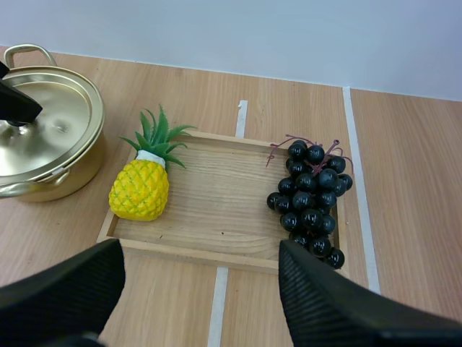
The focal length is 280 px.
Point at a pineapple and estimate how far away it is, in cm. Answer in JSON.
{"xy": [138, 194], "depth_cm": 27.1}
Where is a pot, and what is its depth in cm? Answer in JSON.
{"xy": [52, 152], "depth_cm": 28.2}
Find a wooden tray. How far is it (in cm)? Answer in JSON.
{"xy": [217, 222], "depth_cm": 32.0}
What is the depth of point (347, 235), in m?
0.329
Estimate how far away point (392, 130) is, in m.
0.418
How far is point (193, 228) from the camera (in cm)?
31.5
